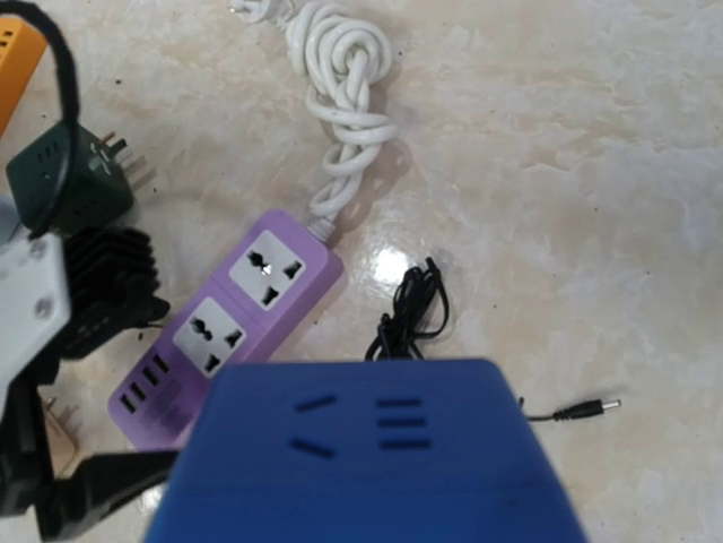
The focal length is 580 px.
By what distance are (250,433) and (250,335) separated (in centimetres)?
22.5

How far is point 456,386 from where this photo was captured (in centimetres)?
10.2

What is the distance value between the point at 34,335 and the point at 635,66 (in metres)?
0.347

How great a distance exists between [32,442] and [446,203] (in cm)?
24.5

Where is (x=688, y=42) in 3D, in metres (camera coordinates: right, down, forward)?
(0.209, -0.144, 0.318)

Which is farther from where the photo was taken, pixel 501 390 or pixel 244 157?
pixel 244 157

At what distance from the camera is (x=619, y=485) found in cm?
28.0

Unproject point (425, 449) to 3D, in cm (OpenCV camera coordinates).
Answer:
(1.0, 2.6, 8.2)

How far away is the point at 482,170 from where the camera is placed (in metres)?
0.330

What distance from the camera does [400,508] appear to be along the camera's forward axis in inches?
2.74

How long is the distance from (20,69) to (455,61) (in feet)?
1.135

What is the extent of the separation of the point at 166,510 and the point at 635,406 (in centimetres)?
28.1

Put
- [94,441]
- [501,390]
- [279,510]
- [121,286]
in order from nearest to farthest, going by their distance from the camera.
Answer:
1. [279,510]
2. [501,390]
3. [121,286]
4. [94,441]

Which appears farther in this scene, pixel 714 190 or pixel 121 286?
pixel 714 190

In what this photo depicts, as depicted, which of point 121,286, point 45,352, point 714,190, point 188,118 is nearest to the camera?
point 121,286

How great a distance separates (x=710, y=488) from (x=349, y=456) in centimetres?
28.2

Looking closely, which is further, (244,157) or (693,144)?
(244,157)

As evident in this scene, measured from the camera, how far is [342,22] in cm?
32.8

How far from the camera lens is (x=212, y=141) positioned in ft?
1.226

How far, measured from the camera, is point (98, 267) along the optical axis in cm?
18.0

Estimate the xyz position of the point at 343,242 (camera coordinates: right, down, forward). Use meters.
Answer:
(-0.007, -0.017, 0.340)

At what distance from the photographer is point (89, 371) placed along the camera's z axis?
14.18 inches

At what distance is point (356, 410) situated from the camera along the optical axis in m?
0.093
